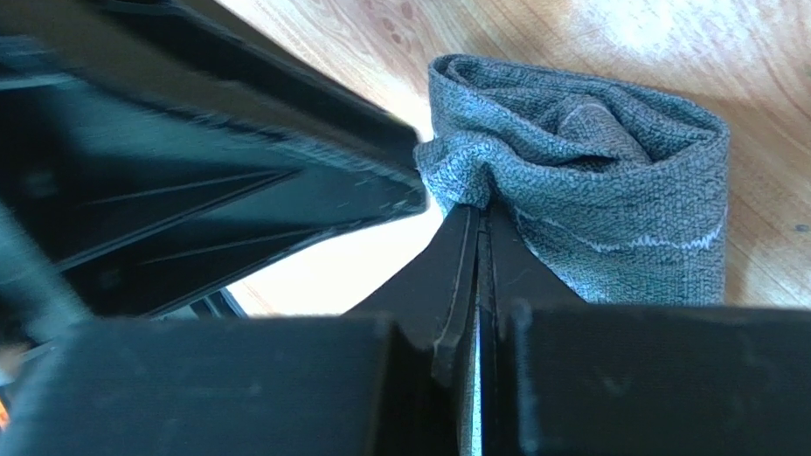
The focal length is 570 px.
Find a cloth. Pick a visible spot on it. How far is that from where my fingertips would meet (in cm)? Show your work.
Where the fingertips would meet: pixel (475, 210), depth ~ 14.9 cm
Cloth: pixel (599, 155), depth ~ 12.0 cm
Forward = object depth - fingertip depth = 12.0 - 14.9 = -2.9 cm
Right of the fingertips ~ 2.7 cm
Down from the fingertips ~ -1.5 cm
Straight-line distance = sqrt(forward**2 + right**2 + down**2) = sqrt((-2.9)**2 + 2.7**2 + (-1.5)**2) = 4.2 cm
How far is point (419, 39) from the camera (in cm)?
17.8
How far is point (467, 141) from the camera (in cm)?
13.4
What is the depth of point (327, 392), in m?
0.03
